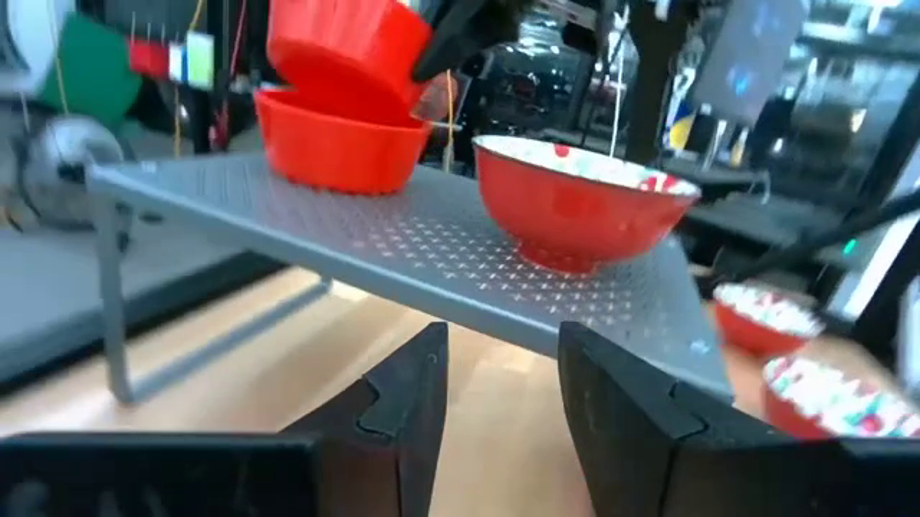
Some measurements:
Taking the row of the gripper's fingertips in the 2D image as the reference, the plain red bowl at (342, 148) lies above it.
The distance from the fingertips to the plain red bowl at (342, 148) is 23 cm.
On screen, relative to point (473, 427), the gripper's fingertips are higher.
